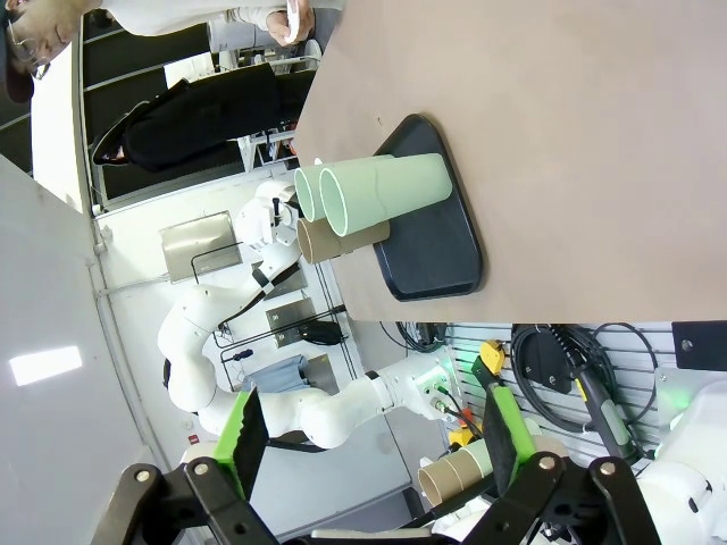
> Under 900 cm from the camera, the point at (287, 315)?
Yes
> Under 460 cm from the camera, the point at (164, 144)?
Yes
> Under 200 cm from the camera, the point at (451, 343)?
Yes
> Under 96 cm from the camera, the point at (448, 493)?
Yes
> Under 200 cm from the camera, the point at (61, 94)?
No
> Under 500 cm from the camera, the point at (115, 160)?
Yes
